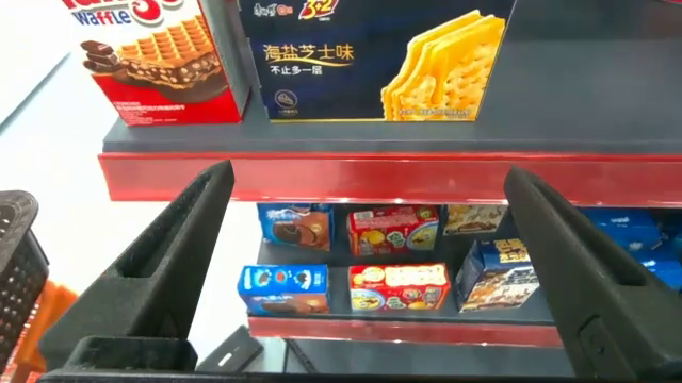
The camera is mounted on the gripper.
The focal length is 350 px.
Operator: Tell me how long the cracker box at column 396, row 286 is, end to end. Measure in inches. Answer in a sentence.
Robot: In the real world, the longest dimension of the cracker box at column 396, row 286 is about 6.1in.
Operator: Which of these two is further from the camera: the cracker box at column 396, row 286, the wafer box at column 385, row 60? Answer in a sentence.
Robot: Seen from the camera, of the cracker box at column 396, row 286 and the wafer box at column 385, row 60 the further one is the cracker box.
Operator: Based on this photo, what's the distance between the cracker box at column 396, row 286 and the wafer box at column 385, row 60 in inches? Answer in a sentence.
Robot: The estimated distance from the wafer box at column 385, row 60 to the cracker box at column 396, row 286 is 16.0in.
